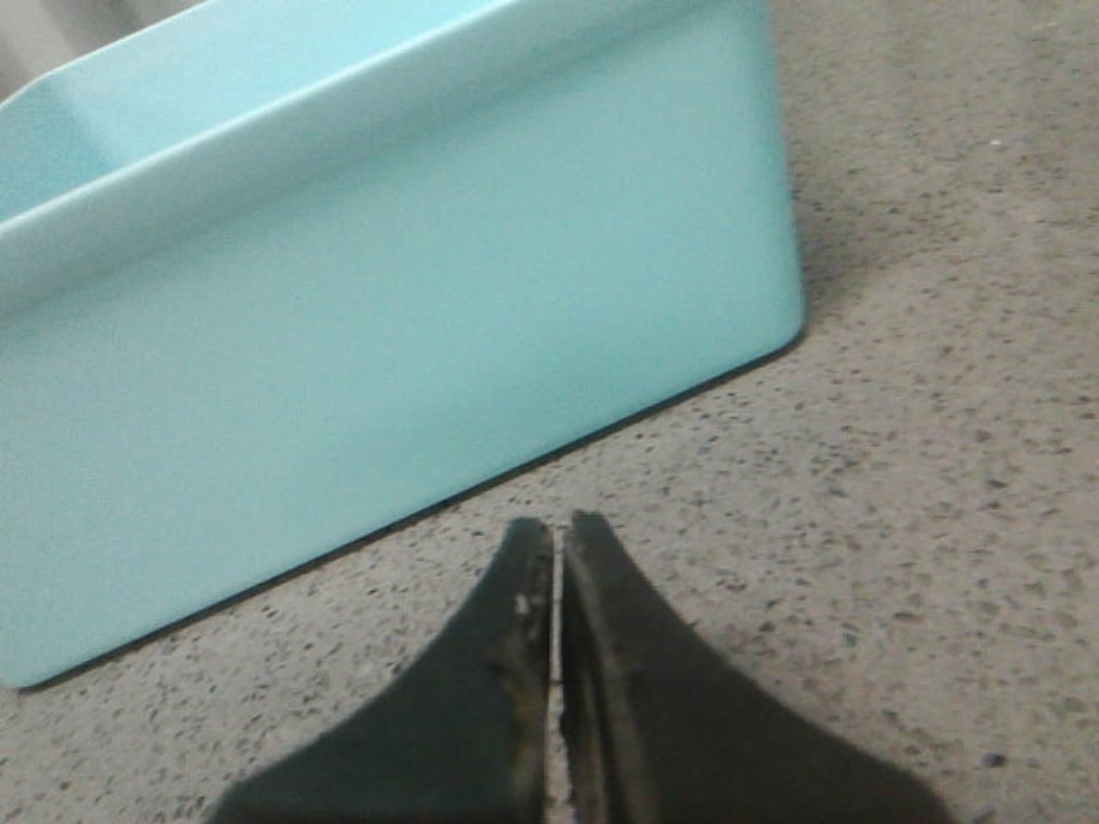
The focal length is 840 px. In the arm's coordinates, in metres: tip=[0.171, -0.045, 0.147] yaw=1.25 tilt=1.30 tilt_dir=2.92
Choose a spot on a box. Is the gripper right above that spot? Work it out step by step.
Box: at (380, 327)
Going straight down, the gripper lands at: (625, 785)
Gap right in the picture ≈ -0.033 m
Gap up in the picture ≈ 0.072 m
Picture right, in the arm's axes = (cos(yaw), sin(yaw)) = (cos(1.25), sin(1.25)) = (0.315, 0.949)
Picture up, in the arm's axes = (-sin(yaw), cos(yaw)) = (-0.949, 0.315)
Move = gap right * picture right + gap up * picture up = -0.033 * (0.315, 0.949) + 0.072 * (-0.949, 0.315) = (-0.079, -0.009) m
Target = tip + move = (0.171, -0.045) + (-0.079, -0.009) = (0.092, -0.054) m
Distance to move = sqrt((-0.079)^2 + (-0.009)^2) = 0.080 m
Lined up (within 0.02 m)? 0.080 >= 0.02, so no
